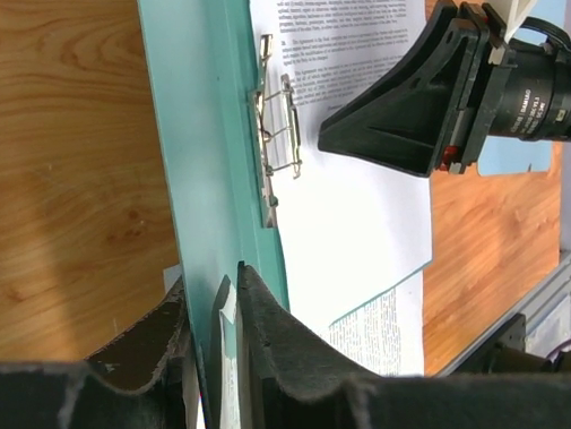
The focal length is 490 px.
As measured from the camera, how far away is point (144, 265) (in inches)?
11.28

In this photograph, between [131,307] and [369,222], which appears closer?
[131,307]

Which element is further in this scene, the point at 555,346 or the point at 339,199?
the point at 555,346

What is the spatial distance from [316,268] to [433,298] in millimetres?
202

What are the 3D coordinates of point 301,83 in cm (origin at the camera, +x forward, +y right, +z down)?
(35.9, 1.0, -9.5)

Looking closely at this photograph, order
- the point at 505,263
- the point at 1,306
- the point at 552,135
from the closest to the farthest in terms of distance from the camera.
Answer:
the point at 1,306
the point at 552,135
the point at 505,263

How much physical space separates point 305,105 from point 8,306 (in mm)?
240

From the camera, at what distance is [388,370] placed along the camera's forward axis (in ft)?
1.63

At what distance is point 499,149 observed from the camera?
2.002 ft

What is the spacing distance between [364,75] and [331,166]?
83 millimetres

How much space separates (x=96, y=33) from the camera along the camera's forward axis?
0.819 feet

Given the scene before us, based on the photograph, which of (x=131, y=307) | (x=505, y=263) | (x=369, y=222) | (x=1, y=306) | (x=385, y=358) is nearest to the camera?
(x=1, y=306)

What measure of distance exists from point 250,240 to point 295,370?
0.880 ft

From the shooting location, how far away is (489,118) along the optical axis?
31.2 cm

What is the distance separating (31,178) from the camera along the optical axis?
0.766 feet

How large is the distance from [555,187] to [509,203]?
6.31 inches

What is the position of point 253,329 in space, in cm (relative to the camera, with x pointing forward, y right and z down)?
(9.3, -0.6, 2.2)

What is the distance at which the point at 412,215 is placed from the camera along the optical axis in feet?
1.61

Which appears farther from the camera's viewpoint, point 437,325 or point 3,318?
point 437,325

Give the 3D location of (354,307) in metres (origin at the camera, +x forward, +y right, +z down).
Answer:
(0.440, 0.059, 0.082)

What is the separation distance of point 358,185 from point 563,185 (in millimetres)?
548

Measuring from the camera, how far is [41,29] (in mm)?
229

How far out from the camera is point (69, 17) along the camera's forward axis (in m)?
0.24
